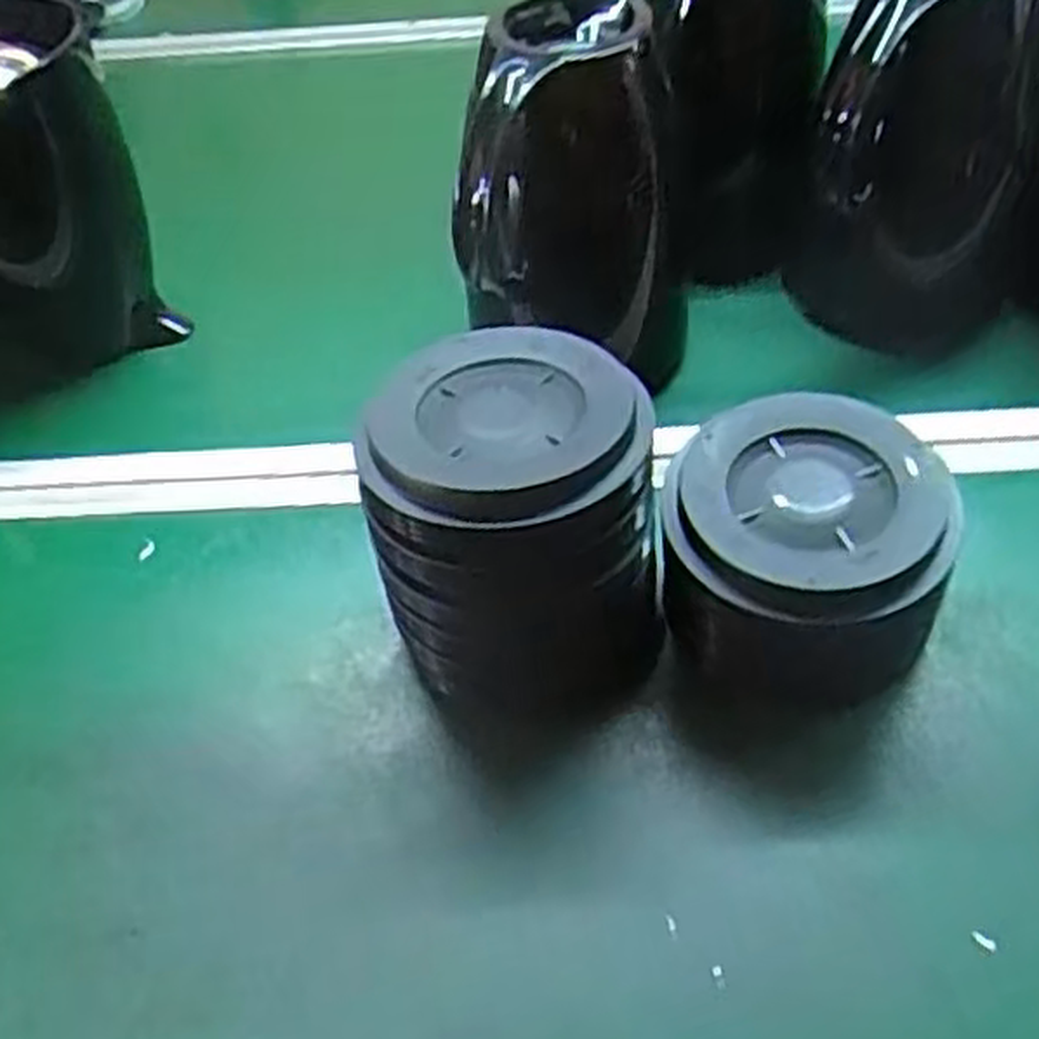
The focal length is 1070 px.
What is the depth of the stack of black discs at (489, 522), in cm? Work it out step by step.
Edge pixels: (512, 328), (512, 716)
Physical span: about 17.0 cm
Span in pixels = 716 - 328 = 388 px
Depth = focal length * physical span / span in pixels = 1070 * 17.0 / 388 = 46.9 cm
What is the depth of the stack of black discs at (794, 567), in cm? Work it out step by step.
Edge pixels: (815, 392), (817, 704)
Physical span: about 13.9 cm
Span in pixels = sqrt((817 - 815)^2 + (704 - 392)^2) = 312 px
Depth = focal length * physical span / span in pixels = 1070 * 13.9 / 312 = 47.7 cm
